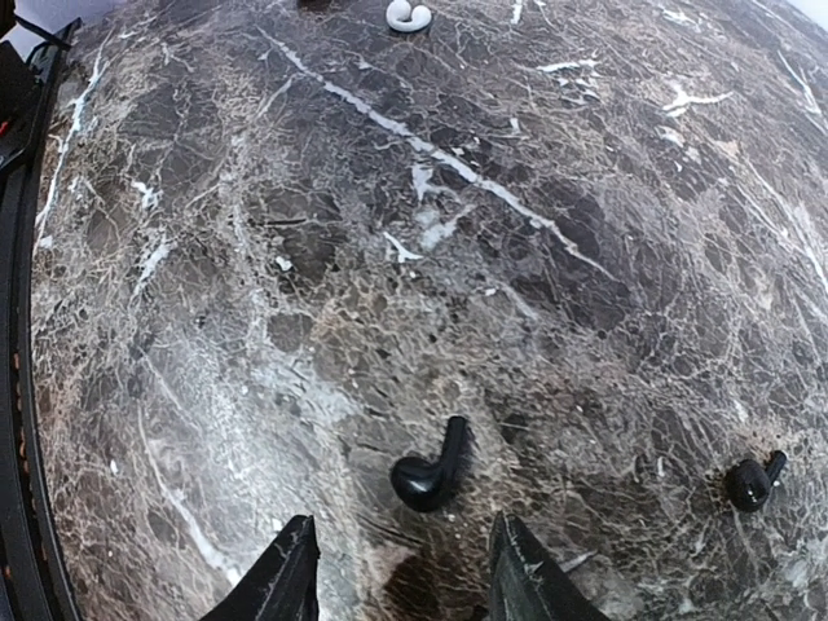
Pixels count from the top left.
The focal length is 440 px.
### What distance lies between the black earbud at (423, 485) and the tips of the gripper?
28 mm

